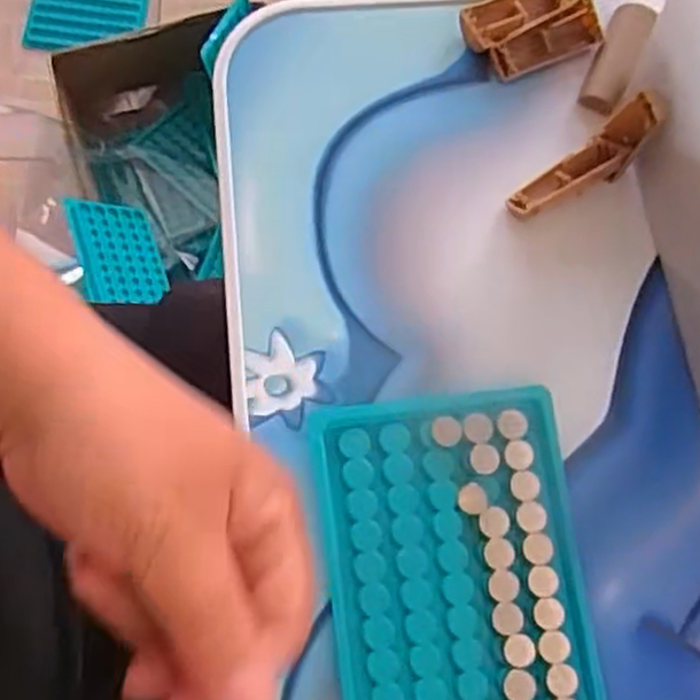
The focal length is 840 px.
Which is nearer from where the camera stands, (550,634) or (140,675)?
(140,675)

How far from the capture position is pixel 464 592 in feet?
1.031

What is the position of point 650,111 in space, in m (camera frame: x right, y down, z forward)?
(0.113, -0.090, 0.319)

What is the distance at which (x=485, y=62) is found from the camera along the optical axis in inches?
14.34

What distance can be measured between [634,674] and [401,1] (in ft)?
0.958

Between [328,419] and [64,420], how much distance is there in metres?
0.118

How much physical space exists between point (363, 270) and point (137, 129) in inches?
24.28

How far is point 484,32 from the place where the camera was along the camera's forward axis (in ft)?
1.176

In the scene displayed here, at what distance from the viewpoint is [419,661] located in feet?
1.015

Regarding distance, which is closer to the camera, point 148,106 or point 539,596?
point 539,596

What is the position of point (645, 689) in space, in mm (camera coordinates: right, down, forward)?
(110, 126, 319)

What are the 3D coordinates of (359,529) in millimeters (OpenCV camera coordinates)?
(3, 68, 317)

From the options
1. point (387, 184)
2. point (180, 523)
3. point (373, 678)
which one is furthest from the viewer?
point (387, 184)

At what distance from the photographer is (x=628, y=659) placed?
32.1cm

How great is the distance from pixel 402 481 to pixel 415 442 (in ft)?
0.052

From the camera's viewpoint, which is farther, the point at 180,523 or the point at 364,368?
the point at 364,368

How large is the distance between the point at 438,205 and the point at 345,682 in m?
0.192

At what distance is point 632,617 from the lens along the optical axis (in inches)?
12.80

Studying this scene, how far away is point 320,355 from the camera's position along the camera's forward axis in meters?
0.335

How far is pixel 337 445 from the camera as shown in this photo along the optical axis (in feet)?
1.055

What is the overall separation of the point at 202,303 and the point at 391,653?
203 mm

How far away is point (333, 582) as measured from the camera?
31.3cm

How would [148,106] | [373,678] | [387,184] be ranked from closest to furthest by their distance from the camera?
[373,678], [387,184], [148,106]
